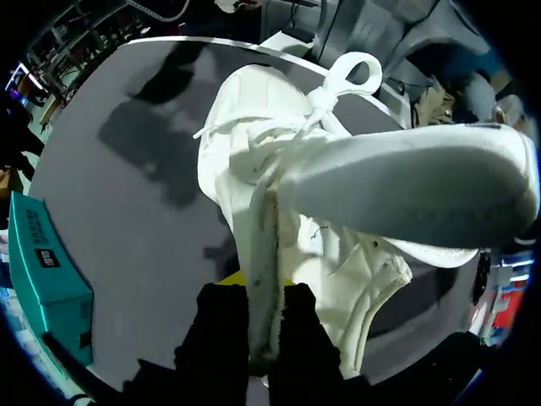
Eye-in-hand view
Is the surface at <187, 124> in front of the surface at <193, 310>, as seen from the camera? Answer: No
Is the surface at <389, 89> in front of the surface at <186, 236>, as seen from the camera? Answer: No
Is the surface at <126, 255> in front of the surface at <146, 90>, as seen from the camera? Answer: Yes
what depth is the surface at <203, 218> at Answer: Approx. 232 mm
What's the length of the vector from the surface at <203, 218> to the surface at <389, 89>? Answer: Approx. 1038 mm
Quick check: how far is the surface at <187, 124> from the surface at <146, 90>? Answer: Approx. 178 mm
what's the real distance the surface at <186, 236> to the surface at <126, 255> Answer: Approx. 118 mm
